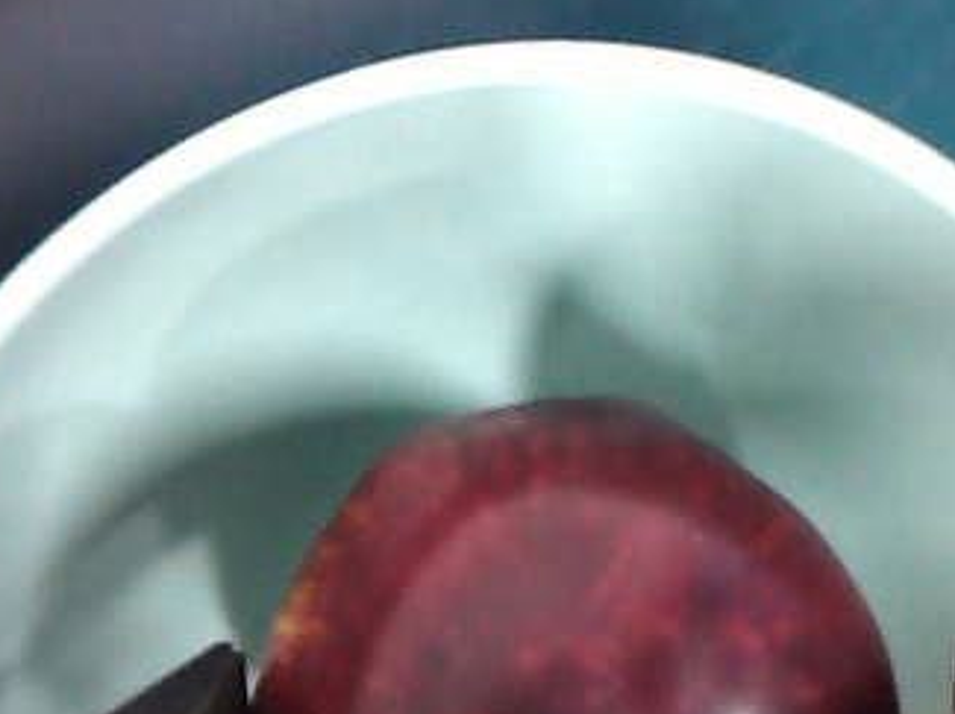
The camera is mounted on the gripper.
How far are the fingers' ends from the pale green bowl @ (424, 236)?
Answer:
Roughly 0.048m.
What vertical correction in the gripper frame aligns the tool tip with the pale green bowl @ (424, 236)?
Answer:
Up: 0.035m.
